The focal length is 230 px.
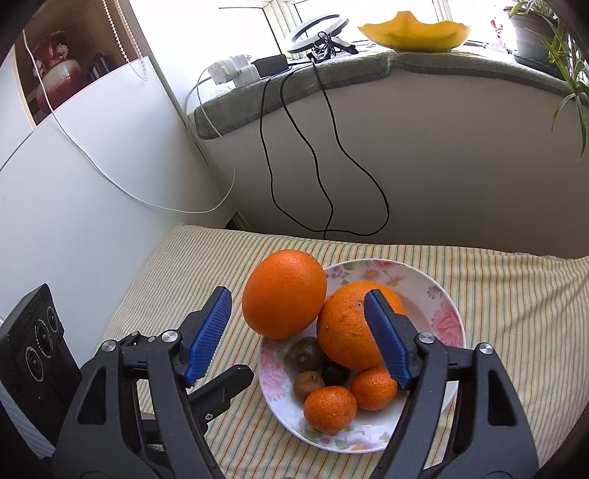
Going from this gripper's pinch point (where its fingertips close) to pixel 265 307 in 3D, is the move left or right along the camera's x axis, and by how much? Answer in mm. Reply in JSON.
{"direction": "left", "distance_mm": 23}

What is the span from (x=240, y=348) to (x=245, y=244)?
157 mm

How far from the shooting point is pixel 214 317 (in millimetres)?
90

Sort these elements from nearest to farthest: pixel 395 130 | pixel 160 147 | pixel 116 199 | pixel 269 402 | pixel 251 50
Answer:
pixel 269 402 → pixel 395 130 → pixel 116 199 → pixel 160 147 → pixel 251 50

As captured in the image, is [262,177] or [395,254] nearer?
[395,254]

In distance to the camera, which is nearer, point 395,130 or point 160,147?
point 395,130

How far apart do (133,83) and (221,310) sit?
51.9 cm

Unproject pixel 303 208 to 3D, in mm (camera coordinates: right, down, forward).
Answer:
(15, -51, 482)

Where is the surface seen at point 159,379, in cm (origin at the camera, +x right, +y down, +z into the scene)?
(-4.2, 4.5, 4.9)

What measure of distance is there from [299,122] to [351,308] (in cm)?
29.4

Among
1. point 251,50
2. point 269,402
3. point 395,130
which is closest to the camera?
point 269,402

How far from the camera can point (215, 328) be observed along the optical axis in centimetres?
9.0

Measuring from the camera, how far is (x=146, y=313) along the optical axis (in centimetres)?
30.8

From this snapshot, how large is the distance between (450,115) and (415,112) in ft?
0.171

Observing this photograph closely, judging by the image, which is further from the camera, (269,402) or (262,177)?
(262,177)

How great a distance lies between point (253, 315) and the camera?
0.159 metres

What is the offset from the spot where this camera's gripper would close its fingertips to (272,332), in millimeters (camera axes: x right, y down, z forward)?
(-19, 38, 28)

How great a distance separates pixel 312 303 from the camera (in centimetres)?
15.7

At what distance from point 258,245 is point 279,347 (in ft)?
0.543

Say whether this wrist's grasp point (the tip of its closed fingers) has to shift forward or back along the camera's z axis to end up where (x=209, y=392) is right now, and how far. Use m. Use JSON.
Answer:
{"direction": "back", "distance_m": 0.037}

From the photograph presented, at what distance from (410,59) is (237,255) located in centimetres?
36.8

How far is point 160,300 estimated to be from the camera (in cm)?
31.5

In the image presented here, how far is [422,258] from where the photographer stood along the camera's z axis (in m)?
0.223

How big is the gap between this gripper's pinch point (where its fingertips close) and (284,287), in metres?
0.025

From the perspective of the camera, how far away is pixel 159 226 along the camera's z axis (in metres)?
0.440

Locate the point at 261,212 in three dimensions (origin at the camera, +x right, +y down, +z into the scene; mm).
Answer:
(-87, -51, 560)

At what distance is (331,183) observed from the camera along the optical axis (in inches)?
15.87
